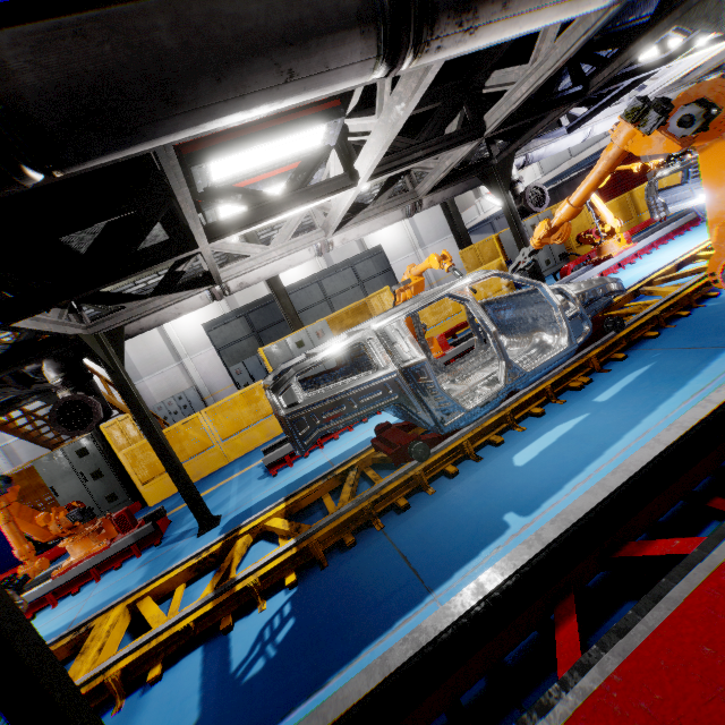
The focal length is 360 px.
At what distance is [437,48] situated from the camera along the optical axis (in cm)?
212

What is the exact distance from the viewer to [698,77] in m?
9.11

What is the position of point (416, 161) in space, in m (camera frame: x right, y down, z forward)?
(0.69, -2.57, 4.63)

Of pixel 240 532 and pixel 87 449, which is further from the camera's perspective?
pixel 87 449

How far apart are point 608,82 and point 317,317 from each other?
1441 centimetres

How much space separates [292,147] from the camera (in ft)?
12.6

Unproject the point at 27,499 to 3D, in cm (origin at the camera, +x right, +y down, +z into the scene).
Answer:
(-890, 363, 964)

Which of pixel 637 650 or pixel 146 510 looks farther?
pixel 146 510

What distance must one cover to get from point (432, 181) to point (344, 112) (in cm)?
317

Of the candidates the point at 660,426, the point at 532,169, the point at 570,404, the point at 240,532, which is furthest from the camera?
the point at 532,169

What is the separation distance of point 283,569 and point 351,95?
481cm

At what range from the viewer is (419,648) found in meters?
1.87

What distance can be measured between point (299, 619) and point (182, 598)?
1.99 meters

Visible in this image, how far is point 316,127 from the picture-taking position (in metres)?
3.54

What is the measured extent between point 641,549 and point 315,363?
8.94ft

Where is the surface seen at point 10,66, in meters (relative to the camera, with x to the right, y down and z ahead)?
(-1.32, -1.11, 1.36)

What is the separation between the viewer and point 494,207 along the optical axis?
2641 cm

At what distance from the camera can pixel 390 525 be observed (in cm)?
364

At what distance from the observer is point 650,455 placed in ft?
7.78

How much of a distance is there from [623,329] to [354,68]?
187 inches

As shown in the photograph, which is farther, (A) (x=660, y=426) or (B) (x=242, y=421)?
(B) (x=242, y=421)

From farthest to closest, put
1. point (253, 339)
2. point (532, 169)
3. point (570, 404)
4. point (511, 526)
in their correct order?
point (532, 169), point (253, 339), point (570, 404), point (511, 526)

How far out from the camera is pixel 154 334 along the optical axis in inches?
980
